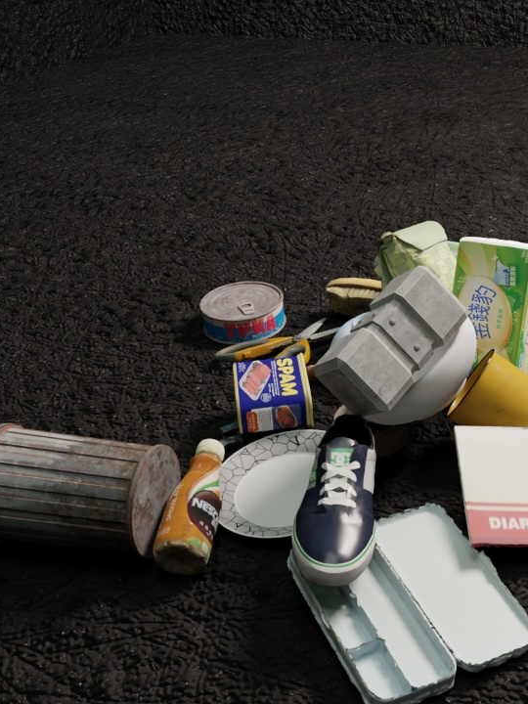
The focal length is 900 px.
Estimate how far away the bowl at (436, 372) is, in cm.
109.7
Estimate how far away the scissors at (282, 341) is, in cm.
132.4
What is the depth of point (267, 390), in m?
1.125
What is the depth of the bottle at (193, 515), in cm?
99.3
